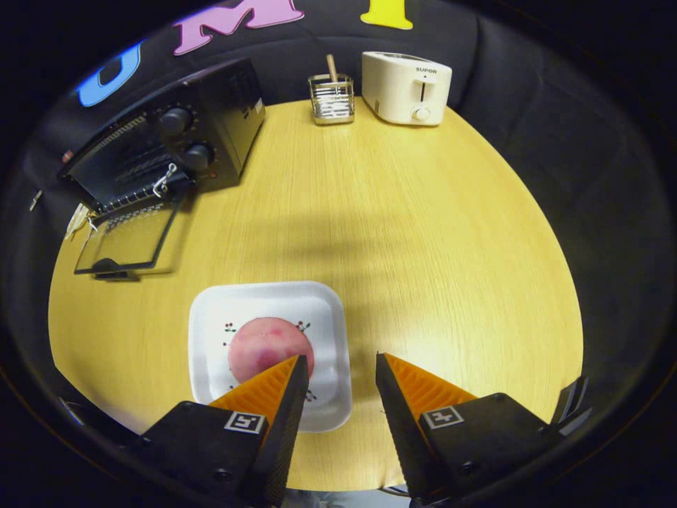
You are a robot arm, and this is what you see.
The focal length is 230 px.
Tell me if the point at (171,300) is nearer to the camera than 50 centimetres. Return a boolean.
Answer: true
Camera-to-point at (351,410) range, in centimetres? Round it. Number only.
Answer: 15
Where along the depth axis is the point at (395,272), counting from the camera, in centimetres? Round it. Number only.
Answer: 22
Depth of the point at (479,403) from the viewer, in centimetres? Round it. Number only.
Answer: 6
From where this photo was taken, how far away is the point at (484,197), in centimetres? Round it. Number only.
Answer: 26
